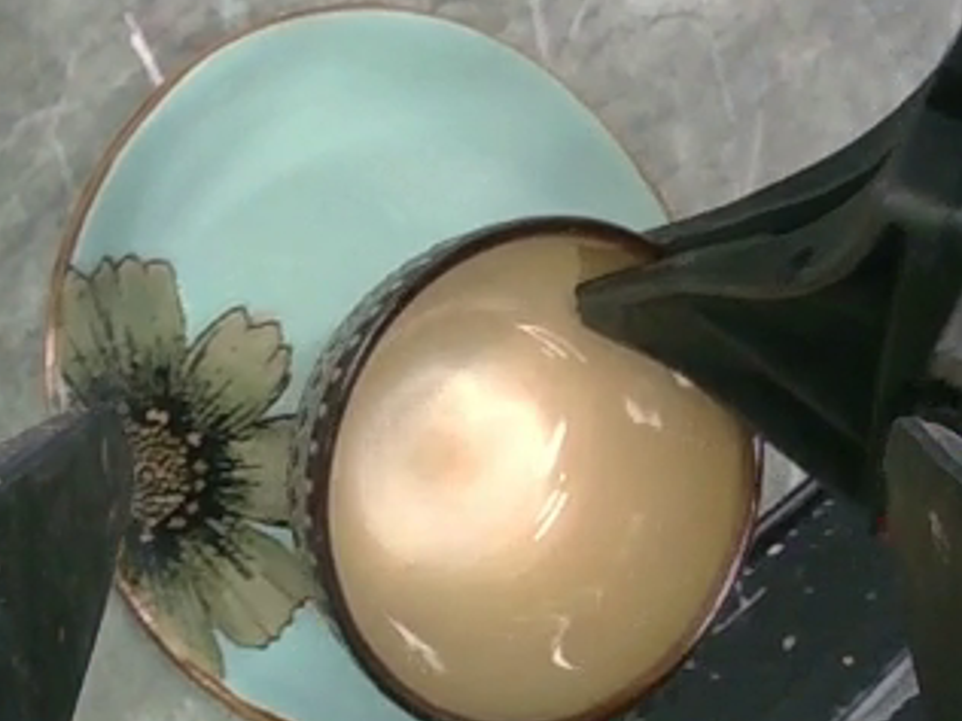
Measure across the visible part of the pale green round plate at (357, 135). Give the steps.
Physical span ≈ 18.9 cm
Edge pixels: (207, 688), (437, 18)
Apparent span = sqrt((437 - 207)^2 + (688 - 18)^2) = 708 px
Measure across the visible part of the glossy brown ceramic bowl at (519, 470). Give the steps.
Physical span ≈ 10.8 cm
Edge pixels: (409, 266), (630, 707)
Apparent span = sqrt((630 - 409)^2 + (707 - 266)^2) = 493 px
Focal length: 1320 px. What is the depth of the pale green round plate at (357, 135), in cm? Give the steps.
Distance = focal length * physical span / apparent span = 1320 * 18.9 / 708 = 35.2 cm
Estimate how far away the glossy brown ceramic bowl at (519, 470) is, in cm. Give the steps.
Distance = focal length * physical span / apparent span = 1320 * 10.8 / 493 = 28.9 cm
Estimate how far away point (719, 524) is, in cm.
30.3
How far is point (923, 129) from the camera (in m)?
0.212
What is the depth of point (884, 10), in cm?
53.1
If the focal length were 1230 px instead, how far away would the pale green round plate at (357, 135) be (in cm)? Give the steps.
Distance = focal length * physical span / apparent span = 1230 * 18.9 / 708 = 32.8 cm
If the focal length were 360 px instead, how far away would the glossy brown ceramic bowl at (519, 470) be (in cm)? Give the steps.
Distance = focal length * physical span / apparent span = 360 * 10.8 / 493 = 7.9 cm
